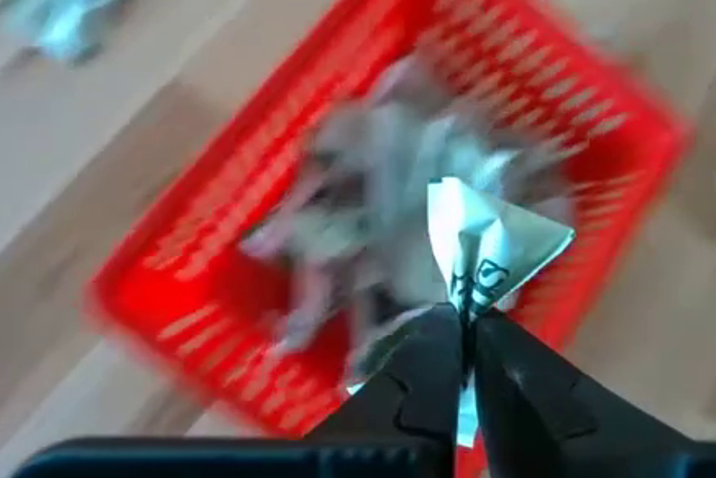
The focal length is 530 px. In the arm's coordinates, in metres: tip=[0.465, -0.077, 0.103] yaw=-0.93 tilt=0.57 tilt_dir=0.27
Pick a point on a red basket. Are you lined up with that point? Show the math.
Red basket: at (388, 220)
Where the gripper would land: (391, 336)
Offset right in the picture: about -0.006 m
Offset up in the picture: about 0.038 m
Picture right, in the arm's axes = (cos(yaw), sin(yaw)) = (cos(-0.93), sin(-0.93)) = (0.598, -0.802)
Picture up, in the arm's axes = (-sin(yaw), cos(yaw)) = (0.802, 0.598)
Move = offset right * picture right + offset up * picture up = -0.006 * (0.598, -0.802) + 0.038 * (0.802, 0.598) = (0.027, 0.028) m
New position = tip + move = (0.465, -0.077) + (0.027, 0.028) = (0.492, -0.049) m
Distance to move = sqrt(0.027^2 + 0.028^2) = 0.039 m
Lined up (within 0.02 m)? 0.039 >= 0.02, so no
